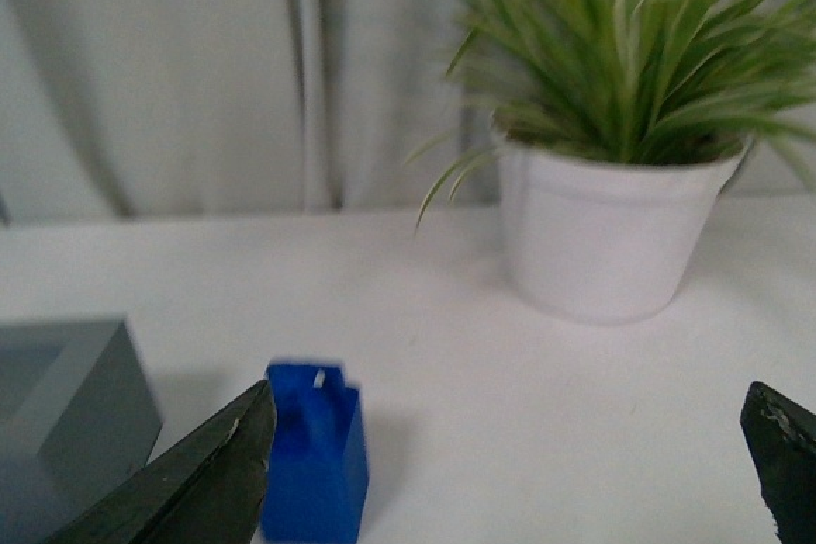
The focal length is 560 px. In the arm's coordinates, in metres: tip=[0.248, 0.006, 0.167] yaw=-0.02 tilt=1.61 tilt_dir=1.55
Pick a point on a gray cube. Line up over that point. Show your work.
Gray cube: pixel (62, 409)
Going straight down, the gripper lands: below the picture
Gap right in the picture ≈ -0.174 m
Gap up in the picture ≈ 0.102 m
Picture right, in the arm's axes = (cos(yaw), sin(yaw)) = (cos(-0.02), sin(-0.02)) = (1.000, -0.020)
Picture up, in the arm's axes = (-sin(yaw), cos(yaw)) = (0.020, 1.000)
Move = gap right × picture right + gap up × picture up = -0.174 × (1.000, -0.020) + 0.102 × (0.020, 1.000) = (-0.172, 0.105) m
New position = tip + move = (0.248, 0.006) + (-0.172, 0.105) = (0.076, 0.111) m
Distance to move = √((-0.172)² + 0.105²) = 0.202 m
Lined up to begin with (within 0.02 m)? 0.202 ≥ 0.02, so no
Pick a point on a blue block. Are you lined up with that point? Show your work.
Blue block: pixel (314, 456)
Going straight down, the gripper lands: below the picture
Gap right in the picture ≈ -0.067 m
Gap up in the picture ≈ 0.094 m
Picture right, in the arm's axes = (cos(yaw), sin(yaw)) = (cos(-0.02), sin(-0.02)) = (1.000, -0.020)
Picture up, in the arm's axes = (-sin(yaw), cos(yaw)) = (0.020, 1.000)
Move = gap right × picture right + gap up × picture up = -0.067 × (1.000, -0.020) + 0.094 × (0.020, 1.000) = (-0.065, 0.095) m
New position = tip + move = (0.248, 0.006) + (-0.065, 0.095) = (0.183, 0.101) m
Distance to move = √((-0.065)² + 0.095²) = 0.115 m
Lined up (within 0.02 m)? 0.115 ≥ 0.02, so no
